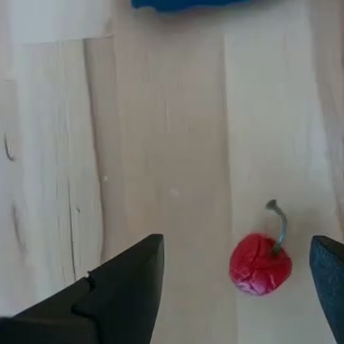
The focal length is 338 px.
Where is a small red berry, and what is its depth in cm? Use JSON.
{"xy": [261, 264], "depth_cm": 13.1}
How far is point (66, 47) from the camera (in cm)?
13.9
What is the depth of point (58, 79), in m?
0.141
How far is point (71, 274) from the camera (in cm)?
14.8
